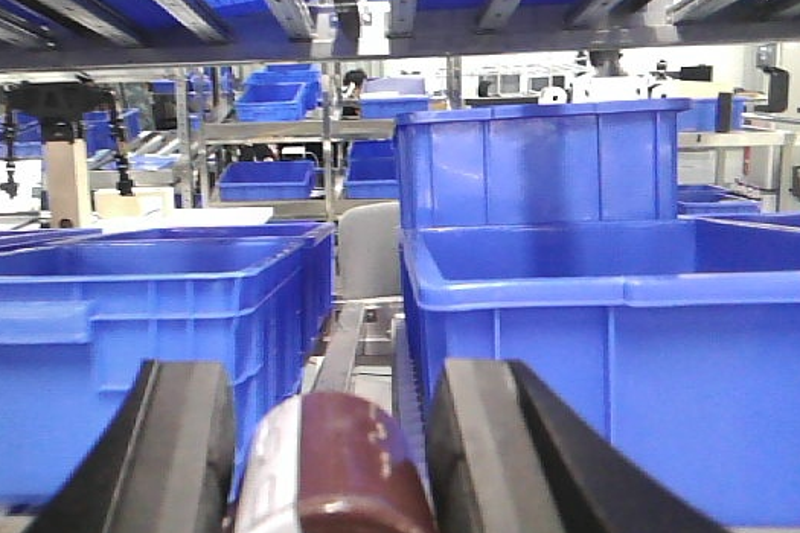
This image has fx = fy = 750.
(1) Width of the large blue bin at (582, 162) greater than 5.5 cm? (Y/N)
Solution: Y.
(2) Need to know how long the large blue bin at (582, 162) is before moving on. Measure in centimeters.
Solution: Approximately 31.6 cm.
(3) Find the depth of the large blue bin at (582, 162). Measure in centimeters.
Solution: Approximately 86.5 cm.
